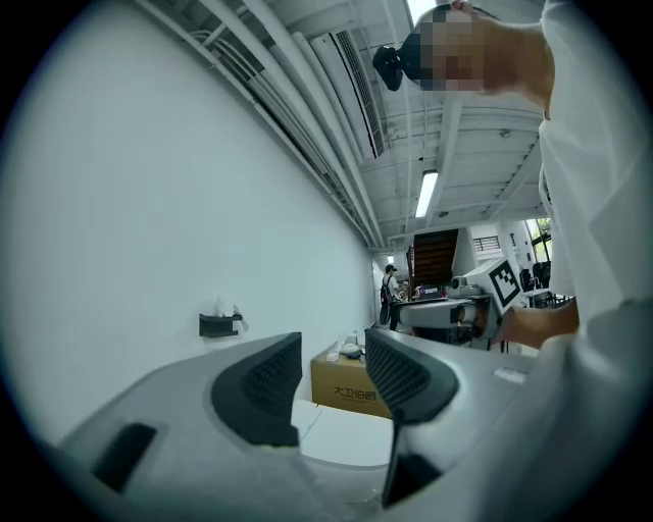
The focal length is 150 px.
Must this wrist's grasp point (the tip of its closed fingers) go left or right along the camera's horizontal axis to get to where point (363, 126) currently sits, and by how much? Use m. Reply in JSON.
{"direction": "right", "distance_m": 0.332}

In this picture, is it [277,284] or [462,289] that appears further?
[277,284]

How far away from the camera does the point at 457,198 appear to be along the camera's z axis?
244.4cm

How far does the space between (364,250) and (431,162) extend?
254.9 centimetres

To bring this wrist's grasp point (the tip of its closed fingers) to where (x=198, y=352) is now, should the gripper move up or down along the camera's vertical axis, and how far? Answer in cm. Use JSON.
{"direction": "down", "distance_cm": 35.2}

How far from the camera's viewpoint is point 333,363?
1.154m

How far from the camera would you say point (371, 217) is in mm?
2662

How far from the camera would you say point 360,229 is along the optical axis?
3.104 meters

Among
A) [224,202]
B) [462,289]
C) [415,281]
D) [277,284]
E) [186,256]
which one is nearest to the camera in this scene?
[462,289]

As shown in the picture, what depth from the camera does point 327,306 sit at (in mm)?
1695

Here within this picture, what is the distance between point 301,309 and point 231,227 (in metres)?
0.836

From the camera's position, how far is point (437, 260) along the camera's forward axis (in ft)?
13.615

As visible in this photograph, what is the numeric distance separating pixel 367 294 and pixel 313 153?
10.691ft

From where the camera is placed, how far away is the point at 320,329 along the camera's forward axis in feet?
4.912

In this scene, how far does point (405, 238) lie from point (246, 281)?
426.0cm

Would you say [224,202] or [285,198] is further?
[285,198]

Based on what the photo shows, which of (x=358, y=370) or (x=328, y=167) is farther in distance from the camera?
(x=328, y=167)

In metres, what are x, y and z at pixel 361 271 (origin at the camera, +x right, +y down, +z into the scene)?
(0.734, 0.260, 3.383)

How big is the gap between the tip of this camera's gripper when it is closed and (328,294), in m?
1.678

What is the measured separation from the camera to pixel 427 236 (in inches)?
152.28

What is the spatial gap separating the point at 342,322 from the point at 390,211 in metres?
2.513

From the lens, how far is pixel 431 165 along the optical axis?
6.008ft

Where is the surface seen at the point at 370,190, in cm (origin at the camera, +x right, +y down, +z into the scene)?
(73.5, -122.7, 250.8)

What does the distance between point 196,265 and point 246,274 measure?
288mm

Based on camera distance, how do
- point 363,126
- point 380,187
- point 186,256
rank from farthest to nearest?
point 380,187, point 363,126, point 186,256

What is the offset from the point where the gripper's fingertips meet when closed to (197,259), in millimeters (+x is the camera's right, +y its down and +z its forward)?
(-603, -56, 465)

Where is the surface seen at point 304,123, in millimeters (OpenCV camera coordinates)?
(-220, -1240, 1120)
